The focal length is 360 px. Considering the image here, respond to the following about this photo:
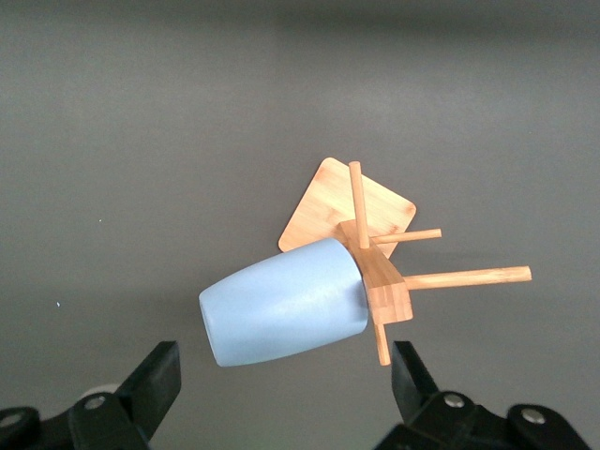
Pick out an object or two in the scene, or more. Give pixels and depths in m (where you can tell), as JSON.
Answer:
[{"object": "stand", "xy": [349, 211]}, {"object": "cup", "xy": [287, 314], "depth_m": 0.249}]

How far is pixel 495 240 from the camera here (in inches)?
22.32

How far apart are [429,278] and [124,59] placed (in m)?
0.56

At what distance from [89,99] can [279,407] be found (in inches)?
22.96

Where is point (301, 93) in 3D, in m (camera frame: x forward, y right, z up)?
(0.551, -0.002, 0.203)

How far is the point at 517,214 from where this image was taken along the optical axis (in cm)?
56.2

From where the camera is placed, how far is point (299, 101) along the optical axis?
1.812ft

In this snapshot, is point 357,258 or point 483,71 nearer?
point 357,258

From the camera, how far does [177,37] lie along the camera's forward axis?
54.7 cm

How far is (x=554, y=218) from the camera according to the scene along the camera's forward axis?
561 mm

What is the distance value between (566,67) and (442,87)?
18.6 centimetres

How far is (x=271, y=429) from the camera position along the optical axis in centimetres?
61.2

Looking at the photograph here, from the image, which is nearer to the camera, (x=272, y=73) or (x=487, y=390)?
(x=272, y=73)

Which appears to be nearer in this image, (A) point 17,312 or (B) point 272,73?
(B) point 272,73

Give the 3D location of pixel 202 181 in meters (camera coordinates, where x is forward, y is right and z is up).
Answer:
(0.569, -0.158, 0.071)

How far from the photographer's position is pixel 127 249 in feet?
1.92

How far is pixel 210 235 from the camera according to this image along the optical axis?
0.58m

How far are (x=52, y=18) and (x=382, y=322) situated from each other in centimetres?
65.6
